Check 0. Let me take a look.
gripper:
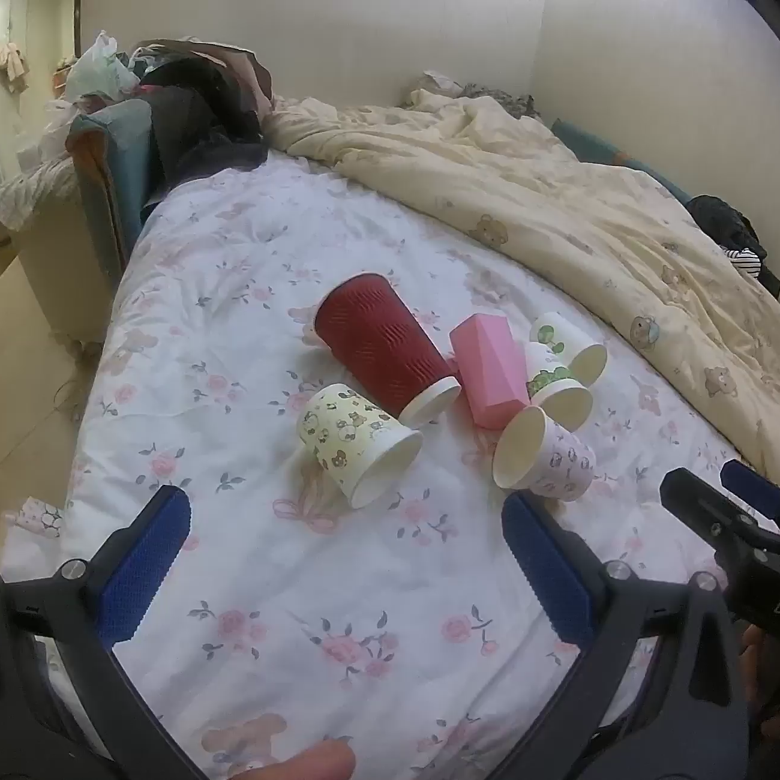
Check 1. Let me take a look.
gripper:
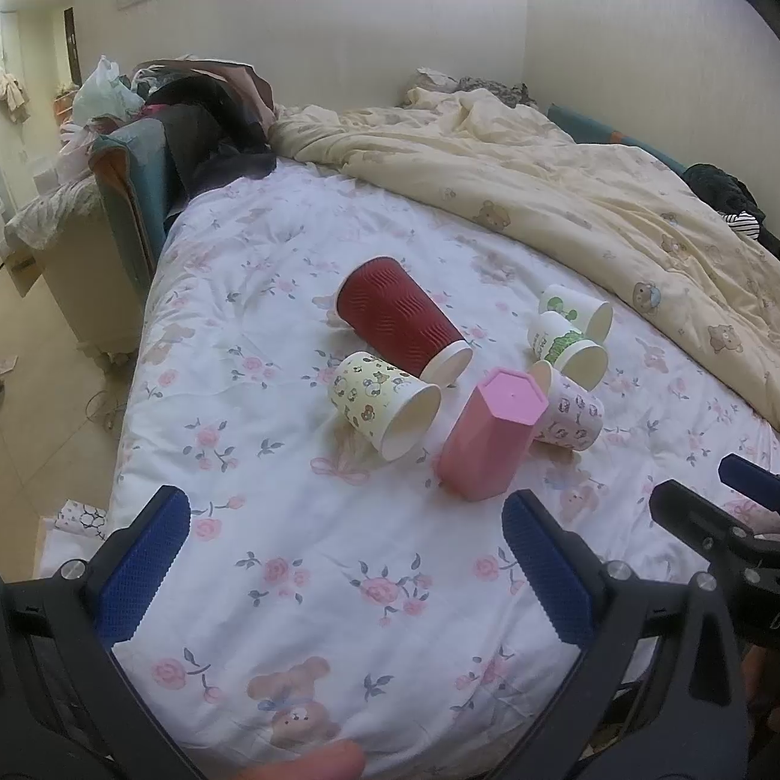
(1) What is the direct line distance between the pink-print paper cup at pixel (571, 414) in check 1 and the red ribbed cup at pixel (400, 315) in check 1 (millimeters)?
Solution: 175 millimetres.
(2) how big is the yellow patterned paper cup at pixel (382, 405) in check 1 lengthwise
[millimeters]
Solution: 88 millimetres.
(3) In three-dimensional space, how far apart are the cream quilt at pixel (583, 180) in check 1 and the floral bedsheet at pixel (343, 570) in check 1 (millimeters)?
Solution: 947 millimetres.
